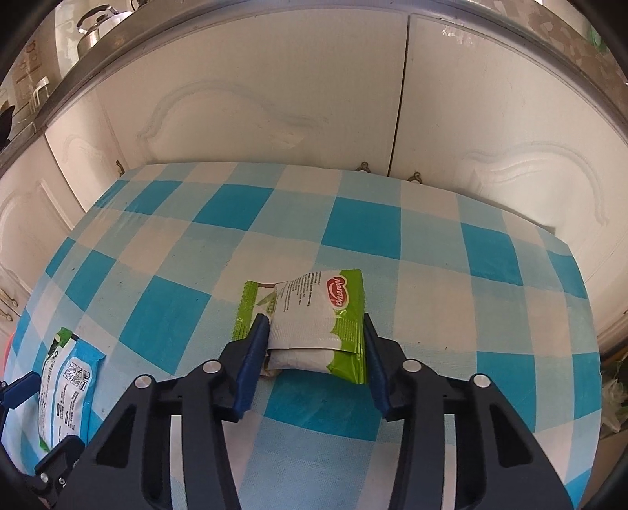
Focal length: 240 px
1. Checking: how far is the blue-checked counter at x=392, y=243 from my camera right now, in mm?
166 mm
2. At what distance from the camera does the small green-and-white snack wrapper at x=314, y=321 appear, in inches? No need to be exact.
4 in
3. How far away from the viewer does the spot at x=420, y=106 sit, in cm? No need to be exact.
16 cm
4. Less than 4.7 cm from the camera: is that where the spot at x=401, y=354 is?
No
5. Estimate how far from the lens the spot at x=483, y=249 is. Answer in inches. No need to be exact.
6 in
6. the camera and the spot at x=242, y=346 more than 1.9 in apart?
Yes
